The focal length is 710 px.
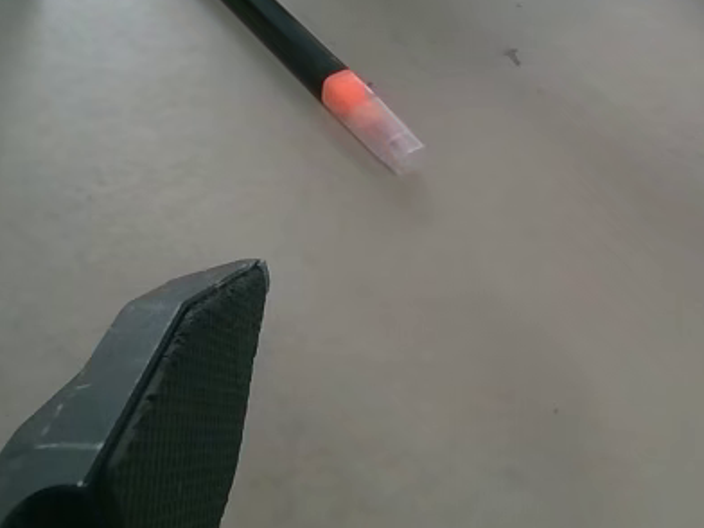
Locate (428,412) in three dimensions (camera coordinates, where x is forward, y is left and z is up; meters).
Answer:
(0.144, -0.016, -0.030)

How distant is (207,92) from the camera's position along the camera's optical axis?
7.31 inches

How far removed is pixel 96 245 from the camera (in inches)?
6.12

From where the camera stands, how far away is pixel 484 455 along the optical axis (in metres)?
0.14

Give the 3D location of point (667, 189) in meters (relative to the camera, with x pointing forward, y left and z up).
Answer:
(0.193, -0.090, 0.021)

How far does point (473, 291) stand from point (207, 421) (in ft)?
0.31

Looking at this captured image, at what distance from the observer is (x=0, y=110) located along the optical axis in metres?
0.17

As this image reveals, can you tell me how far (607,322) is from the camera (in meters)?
0.16

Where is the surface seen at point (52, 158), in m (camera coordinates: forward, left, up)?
(0.166, 0.066, 0.024)

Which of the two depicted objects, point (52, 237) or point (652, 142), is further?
point (652, 142)

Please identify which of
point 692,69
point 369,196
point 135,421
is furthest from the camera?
point 692,69

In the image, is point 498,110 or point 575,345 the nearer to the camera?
point 575,345

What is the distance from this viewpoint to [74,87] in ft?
0.59

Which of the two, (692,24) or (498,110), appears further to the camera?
(692,24)

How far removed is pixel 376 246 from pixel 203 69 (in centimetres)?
6.9

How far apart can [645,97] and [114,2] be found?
0.16m

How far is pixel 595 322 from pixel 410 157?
0.06 metres

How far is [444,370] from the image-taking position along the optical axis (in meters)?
0.15

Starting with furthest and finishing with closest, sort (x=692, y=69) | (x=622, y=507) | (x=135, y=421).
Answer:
(x=692, y=69) > (x=622, y=507) > (x=135, y=421)

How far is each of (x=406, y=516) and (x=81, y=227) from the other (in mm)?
90

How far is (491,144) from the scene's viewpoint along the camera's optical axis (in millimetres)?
192

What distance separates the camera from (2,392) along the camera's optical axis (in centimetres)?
13.5

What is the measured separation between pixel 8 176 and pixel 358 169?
0.08 meters
